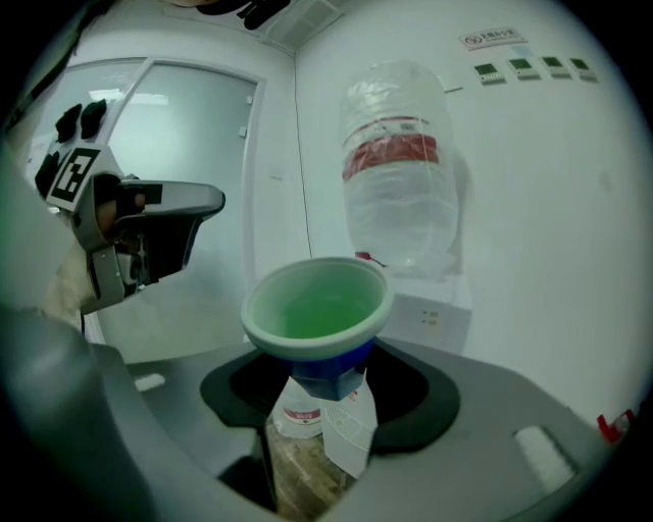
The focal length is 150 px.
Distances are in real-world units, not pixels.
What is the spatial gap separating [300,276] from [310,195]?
797 millimetres

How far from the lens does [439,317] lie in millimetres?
188

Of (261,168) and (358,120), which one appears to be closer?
(358,120)

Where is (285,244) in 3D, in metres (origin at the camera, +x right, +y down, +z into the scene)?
(-0.286, -0.109, 1.036)

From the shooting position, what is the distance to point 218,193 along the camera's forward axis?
0.421 ft

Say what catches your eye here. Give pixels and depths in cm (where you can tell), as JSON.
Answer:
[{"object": "dispenser", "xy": [434, 312]}, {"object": "cup", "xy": [318, 305], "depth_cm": 10.5}]

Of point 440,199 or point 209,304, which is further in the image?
point 209,304

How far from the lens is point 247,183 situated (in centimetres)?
86.7

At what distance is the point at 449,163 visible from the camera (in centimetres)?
22.9

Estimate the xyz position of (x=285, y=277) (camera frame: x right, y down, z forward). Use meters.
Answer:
(-0.028, 0.012, 0.100)

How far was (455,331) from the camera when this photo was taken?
0.172 meters

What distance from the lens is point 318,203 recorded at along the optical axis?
0.764m

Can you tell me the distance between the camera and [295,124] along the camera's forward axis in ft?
2.883

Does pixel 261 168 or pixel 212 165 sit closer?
pixel 212 165

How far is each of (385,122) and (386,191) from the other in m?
0.142

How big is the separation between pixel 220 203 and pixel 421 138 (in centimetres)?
33.6

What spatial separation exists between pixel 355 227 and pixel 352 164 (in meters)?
0.136

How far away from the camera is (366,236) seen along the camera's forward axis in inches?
12.01
